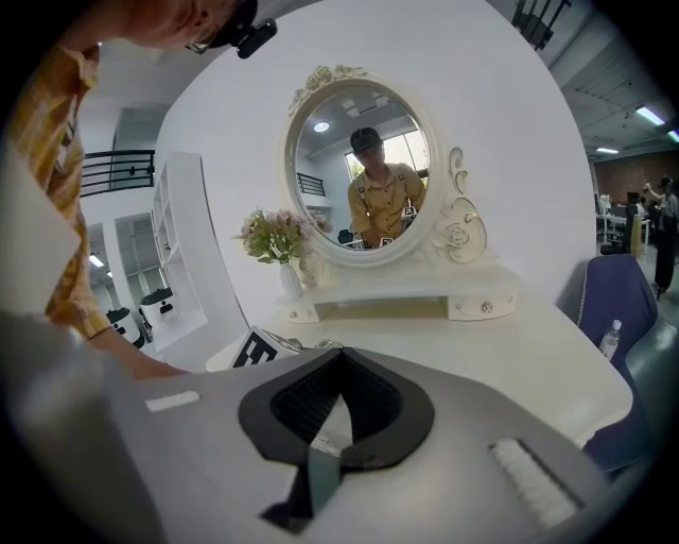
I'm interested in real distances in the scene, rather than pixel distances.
Euclidean the spot at (224,271)–the spot at (448,242) - 1.197m
the spot at (254,278) to the spot at (263,340) dist - 0.756m
depth at the spot at (448,242) - 0.377m
the spot at (337,315) distance from lens - 0.543m
